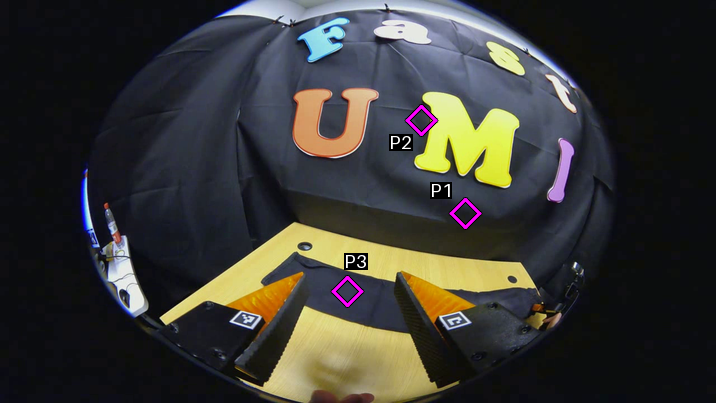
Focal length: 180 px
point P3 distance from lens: 42.5 cm.
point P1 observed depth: 51.6 cm.
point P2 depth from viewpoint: 46.9 cm.
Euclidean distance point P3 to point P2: 60.2 cm.
